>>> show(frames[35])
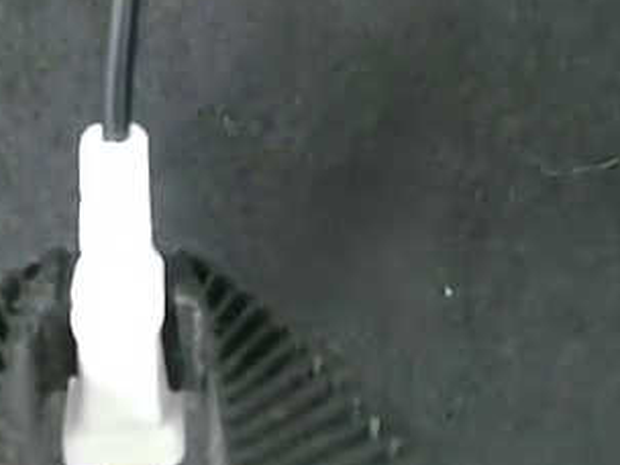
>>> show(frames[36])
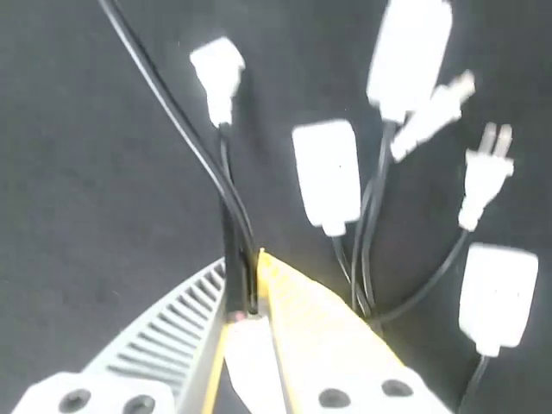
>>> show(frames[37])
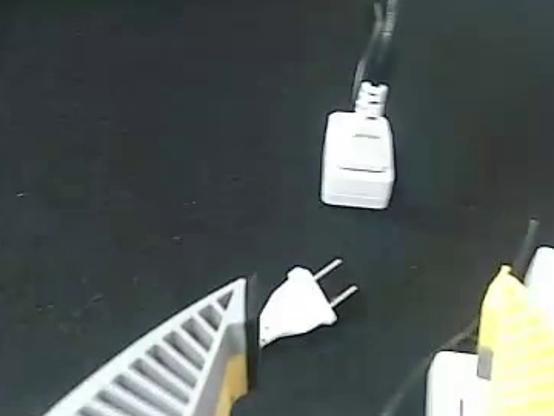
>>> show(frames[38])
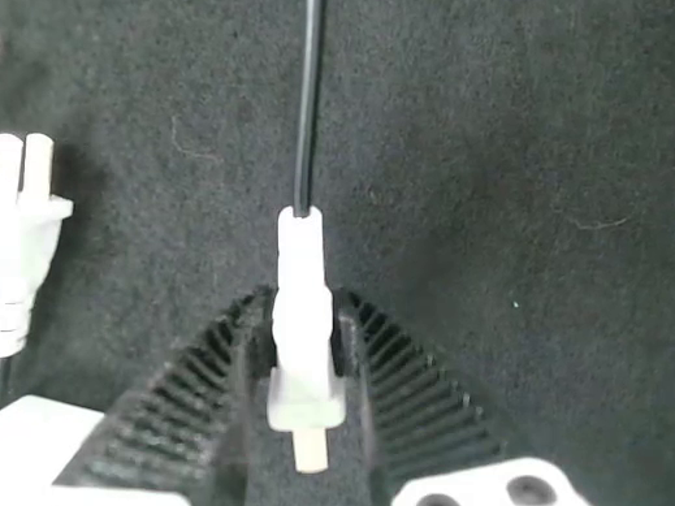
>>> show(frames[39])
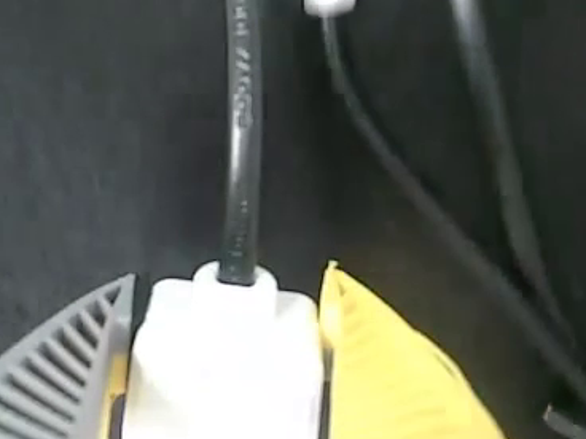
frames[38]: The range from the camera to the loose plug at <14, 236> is 13 cm.
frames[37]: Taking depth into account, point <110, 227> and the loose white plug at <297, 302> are 9 cm apart.
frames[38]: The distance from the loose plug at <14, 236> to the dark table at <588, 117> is 13 cm.
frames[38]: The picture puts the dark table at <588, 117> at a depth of 14 cm.
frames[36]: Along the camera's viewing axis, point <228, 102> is 21 cm out.
